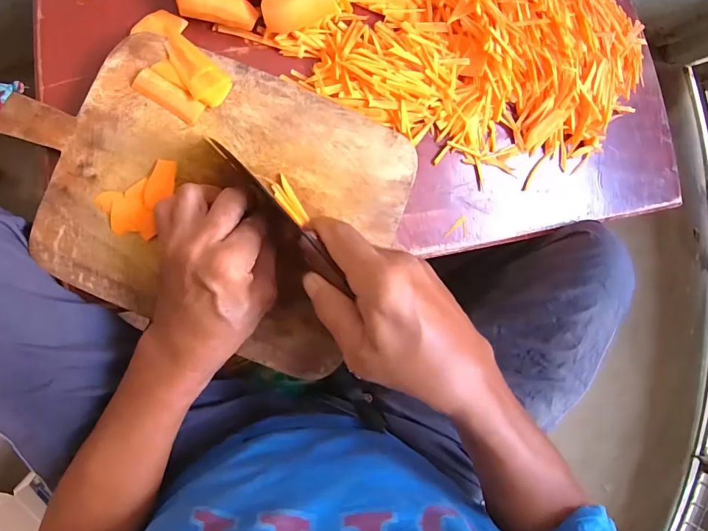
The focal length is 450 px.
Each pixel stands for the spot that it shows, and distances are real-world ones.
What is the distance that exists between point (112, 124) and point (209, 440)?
29.2 centimetres

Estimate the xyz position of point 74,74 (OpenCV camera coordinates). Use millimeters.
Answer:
(-251, -183, 334)

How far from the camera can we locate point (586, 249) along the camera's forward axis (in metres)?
0.459

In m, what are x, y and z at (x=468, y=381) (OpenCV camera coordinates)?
(0.077, 0.074, 0.281)

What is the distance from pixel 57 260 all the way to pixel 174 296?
12.0 centimetres

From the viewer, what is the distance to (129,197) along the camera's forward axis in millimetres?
331

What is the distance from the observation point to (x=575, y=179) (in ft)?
1.685

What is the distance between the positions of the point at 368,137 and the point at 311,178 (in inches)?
2.56

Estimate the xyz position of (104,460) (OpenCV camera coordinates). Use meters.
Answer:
(-0.180, 0.150, 0.278)

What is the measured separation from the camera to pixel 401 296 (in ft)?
0.867

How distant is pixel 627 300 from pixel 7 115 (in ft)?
2.190

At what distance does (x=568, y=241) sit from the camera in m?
0.473

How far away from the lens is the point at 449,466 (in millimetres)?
410

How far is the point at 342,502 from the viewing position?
289mm

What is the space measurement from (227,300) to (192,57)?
8.43 inches

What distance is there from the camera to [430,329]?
269 millimetres

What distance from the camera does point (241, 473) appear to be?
0.308 meters
